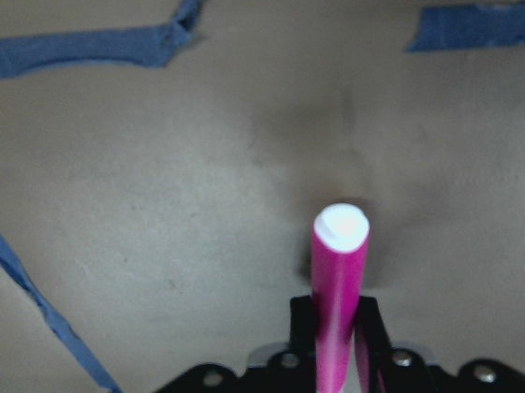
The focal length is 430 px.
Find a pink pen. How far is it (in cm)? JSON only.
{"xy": [342, 228], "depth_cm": 12.3}
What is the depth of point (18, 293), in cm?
16.4
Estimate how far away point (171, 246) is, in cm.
14.4
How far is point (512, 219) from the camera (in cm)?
13.2
